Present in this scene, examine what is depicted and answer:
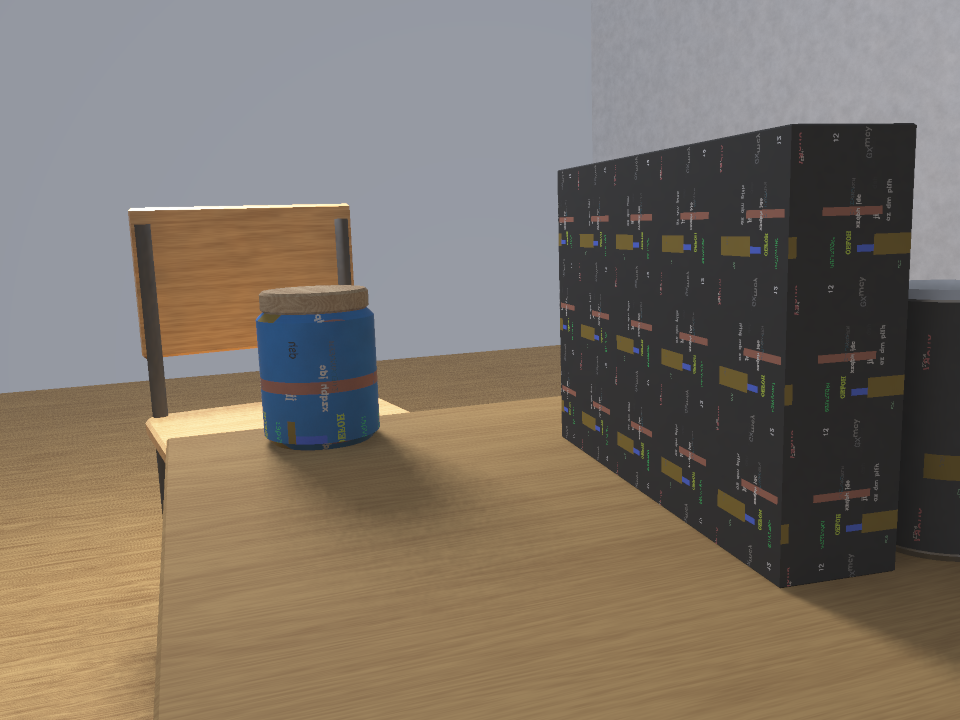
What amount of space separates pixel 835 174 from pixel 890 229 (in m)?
0.04

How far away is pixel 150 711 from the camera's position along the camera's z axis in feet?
4.71

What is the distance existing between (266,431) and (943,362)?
1.442ft

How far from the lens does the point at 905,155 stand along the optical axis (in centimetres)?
34.0

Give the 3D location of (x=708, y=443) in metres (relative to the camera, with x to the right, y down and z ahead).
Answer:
(0.110, 0.040, 0.406)

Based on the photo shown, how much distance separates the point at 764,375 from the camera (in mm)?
356

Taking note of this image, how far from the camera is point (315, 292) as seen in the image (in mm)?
590

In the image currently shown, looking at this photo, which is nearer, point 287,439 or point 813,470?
point 813,470

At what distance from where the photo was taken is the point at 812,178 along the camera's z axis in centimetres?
33.1

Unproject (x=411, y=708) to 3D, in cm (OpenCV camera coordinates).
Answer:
(-2.3, 11.5, 27.8)

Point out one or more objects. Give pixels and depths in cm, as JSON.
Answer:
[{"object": "box", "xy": [747, 337], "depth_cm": 36.6}]

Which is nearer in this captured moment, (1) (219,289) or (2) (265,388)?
(2) (265,388)

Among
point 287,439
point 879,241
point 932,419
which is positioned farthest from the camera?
point 287,439

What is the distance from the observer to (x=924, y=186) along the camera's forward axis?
370.2 cm

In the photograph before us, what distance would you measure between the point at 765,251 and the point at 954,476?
13.2 cm

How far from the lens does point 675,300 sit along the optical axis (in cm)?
42.9

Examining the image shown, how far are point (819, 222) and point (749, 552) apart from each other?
148 millimetres

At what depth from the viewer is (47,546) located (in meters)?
2.21
